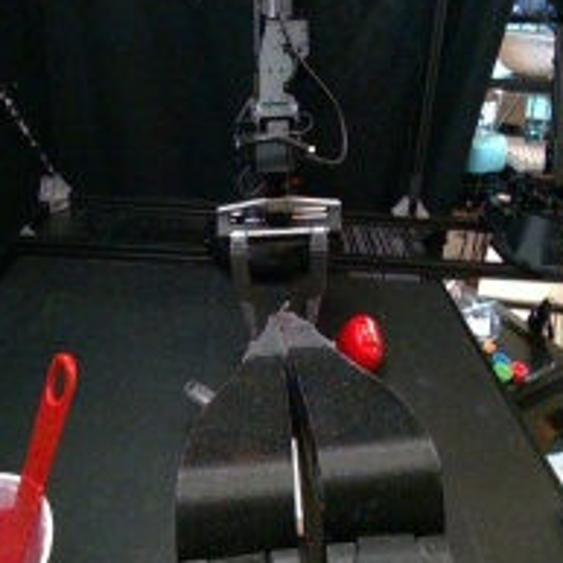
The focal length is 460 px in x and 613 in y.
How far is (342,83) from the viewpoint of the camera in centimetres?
92.6

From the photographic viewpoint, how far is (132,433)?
19.61 inches

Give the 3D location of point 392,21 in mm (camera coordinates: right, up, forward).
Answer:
(217, 382, 887)

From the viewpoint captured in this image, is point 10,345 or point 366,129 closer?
point 10,345

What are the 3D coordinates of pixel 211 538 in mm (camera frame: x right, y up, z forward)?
(-11, -30, 71)

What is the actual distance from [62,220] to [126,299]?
0.279 metres

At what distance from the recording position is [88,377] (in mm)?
558

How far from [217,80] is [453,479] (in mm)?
931

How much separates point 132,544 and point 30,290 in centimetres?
41.2

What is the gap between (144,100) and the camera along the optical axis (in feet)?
3.079

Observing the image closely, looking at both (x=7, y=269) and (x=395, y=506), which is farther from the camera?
(x=7, y=269)

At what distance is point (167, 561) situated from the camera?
0.230 feet

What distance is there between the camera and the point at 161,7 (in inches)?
34.73

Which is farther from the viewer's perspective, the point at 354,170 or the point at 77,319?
the point at 354,170

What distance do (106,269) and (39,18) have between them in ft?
1.362

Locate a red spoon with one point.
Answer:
[42, 433]

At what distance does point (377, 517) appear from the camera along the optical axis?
0.237ft

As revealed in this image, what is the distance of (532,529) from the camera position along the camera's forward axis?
440 mm
